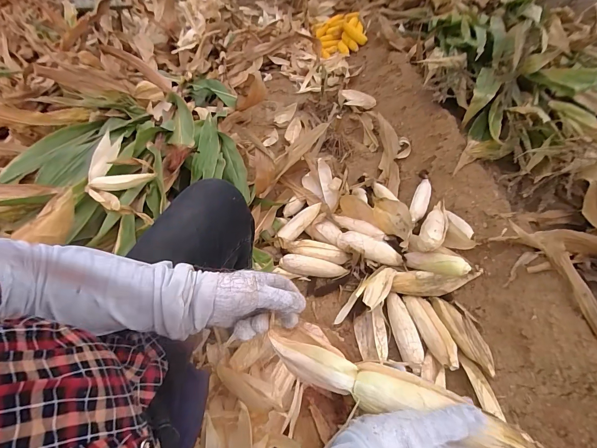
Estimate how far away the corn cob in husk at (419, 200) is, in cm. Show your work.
Opposite edges: (428, 178), (414, 222)
Real size ~ 16.1 cm
Size in the image = sqrt((428 - 414)**2 + (222 - 178)**2) = 46 px
Focal length ~ 320 px
Depth = focal length * real size / size in the image = 320 * 16.1 / 46 = 112.0 cm
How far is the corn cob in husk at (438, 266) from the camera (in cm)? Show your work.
Opposite edges: (405, 258), (471, 269)
Real size ~ 19.3 cm
Size in the image = sqrt((471 - 405)**2 + (269 - 258)**2) = 67 px
Depth = focal length * real size / size in the image = 320 * 19.3 / 67 = 92.2 cm
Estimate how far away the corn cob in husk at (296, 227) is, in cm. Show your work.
Opposite edges: (279, 242), (321, 203)
Real size ~ 19.0 cm
Size in the image = sqrt((321 - 279)**2 + (242 - 203)**2) = 57 px
Depth = focal length * real size / size in the image = 320 * 19.0 / 57 = 106.7 cm
